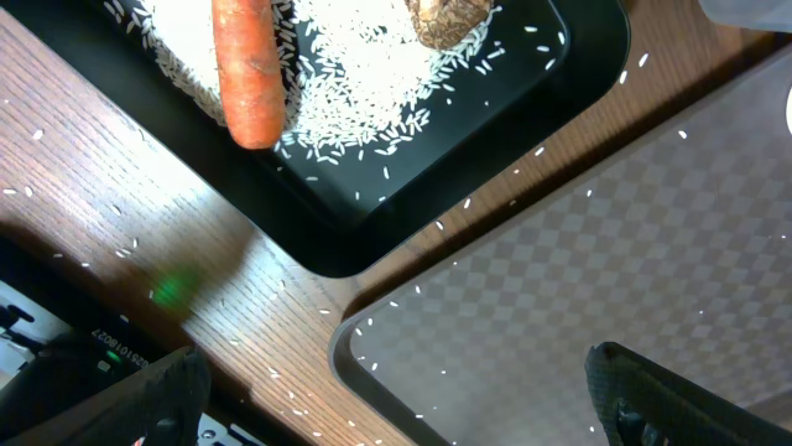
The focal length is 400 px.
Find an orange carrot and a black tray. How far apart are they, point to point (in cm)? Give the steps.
Orange carrot: at (249, 63), depth: about 17.5 cm
Black tray: at (337, 231), depth: about 24.2 cm
Difference across the image: about 8.0 cm
Depth difference = 24.2 - 17.5 = 6.7 cm
Total distance = sqrt(difference across the image^2 + depth difference^2) = sqrt(8.0^2 + 6.7^2) = 10.4 cm
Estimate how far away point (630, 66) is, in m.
0.207
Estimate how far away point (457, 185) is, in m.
0.208
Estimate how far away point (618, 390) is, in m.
0.083
